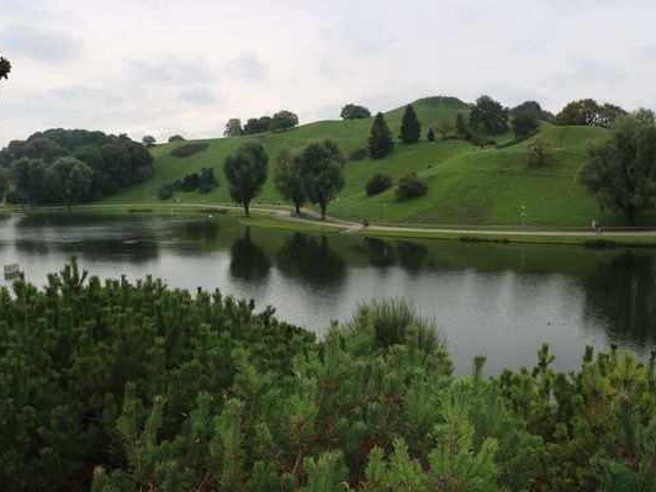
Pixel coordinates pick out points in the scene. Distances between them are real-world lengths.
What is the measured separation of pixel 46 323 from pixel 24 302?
1.18m

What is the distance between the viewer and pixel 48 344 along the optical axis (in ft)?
24.9

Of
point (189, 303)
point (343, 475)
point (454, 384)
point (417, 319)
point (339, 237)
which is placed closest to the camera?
point (343, 475)

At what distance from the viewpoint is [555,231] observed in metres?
67.7

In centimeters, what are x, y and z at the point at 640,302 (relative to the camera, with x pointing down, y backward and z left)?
(385, -3282, -2120)

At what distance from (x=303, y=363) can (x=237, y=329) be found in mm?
4706

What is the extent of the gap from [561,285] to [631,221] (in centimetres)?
3572

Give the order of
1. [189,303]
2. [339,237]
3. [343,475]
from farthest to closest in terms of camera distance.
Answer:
[339,237] > [189,303] > [343,475]

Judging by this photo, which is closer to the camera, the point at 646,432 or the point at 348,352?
the point at 646,432

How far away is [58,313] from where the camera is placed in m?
8.73

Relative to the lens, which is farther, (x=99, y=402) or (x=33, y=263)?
(x=33, y=263)

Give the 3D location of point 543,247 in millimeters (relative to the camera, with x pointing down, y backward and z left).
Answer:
(155, -57925, -25694)

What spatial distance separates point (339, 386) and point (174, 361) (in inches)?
175

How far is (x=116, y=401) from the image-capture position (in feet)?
22.7

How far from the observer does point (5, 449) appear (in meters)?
5.83

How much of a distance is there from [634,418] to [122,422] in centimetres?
446

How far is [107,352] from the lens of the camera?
23.4 ft

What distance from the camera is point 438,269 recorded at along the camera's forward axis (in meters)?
46.1

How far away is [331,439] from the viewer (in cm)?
467

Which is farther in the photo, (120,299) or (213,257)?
(213,257)

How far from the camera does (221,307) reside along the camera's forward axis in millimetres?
10107

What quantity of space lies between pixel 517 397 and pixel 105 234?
79684mm

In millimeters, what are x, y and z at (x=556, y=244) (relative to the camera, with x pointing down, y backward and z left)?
(-142, -59023, -27841)
